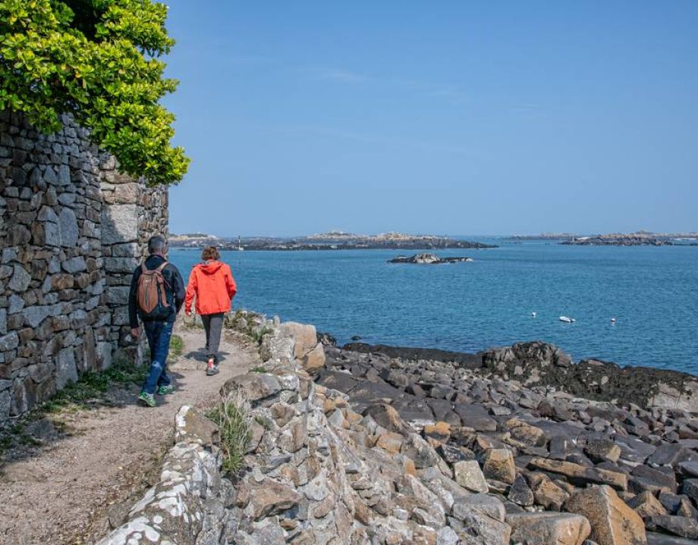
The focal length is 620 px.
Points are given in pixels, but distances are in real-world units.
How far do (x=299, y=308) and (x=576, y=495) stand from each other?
4449cm

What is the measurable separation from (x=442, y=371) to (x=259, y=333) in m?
15.9

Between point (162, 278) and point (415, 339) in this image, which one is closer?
point (162, 278)

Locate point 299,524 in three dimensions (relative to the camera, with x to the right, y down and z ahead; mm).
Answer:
(-645, 3278, 8102)

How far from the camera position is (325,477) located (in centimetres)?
915

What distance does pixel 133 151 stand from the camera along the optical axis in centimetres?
789

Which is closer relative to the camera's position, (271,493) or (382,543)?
(271,493)

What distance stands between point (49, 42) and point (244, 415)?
473 centimetres

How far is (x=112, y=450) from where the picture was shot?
738cm

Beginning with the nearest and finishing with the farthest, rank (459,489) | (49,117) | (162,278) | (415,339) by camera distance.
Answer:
(49,117) → (162,278) → (459,489) → (415,339)

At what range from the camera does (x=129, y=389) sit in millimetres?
10266

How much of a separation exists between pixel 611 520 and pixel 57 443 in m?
9.80

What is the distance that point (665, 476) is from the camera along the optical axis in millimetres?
14648

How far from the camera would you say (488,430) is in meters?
16.3

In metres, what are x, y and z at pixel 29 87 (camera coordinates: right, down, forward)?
(-3.61, -2.09, 7.05)

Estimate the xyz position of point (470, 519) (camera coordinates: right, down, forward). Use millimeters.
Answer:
(2161, 4389, 11078)

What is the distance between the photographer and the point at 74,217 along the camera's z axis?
10008 mm

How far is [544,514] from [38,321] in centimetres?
949

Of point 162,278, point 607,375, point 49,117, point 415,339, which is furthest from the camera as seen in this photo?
point 415,339

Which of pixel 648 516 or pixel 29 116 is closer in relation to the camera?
pixel 29 116

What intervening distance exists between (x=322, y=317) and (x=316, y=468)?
136 ft

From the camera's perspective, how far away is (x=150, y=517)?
16.4 ft

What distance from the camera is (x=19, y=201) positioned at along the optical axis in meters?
8.35
